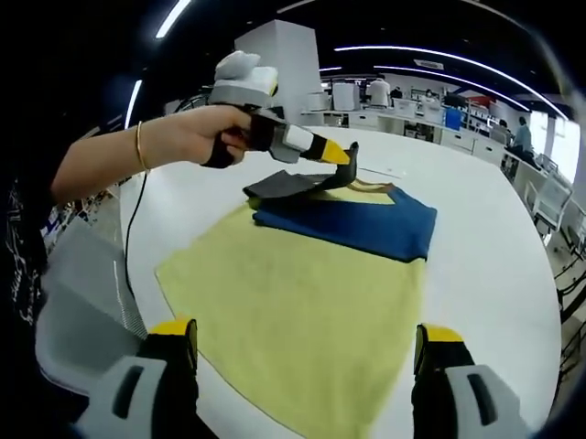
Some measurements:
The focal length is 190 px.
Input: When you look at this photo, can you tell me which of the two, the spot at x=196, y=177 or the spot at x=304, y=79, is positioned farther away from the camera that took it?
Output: the spot at x=304, y=79
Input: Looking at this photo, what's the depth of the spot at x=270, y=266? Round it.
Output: 0.25 m
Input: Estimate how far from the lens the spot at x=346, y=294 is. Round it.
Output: 0.21 m
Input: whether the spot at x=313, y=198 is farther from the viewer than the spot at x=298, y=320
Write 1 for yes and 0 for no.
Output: 1
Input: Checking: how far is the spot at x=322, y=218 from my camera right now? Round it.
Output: 0.31 m
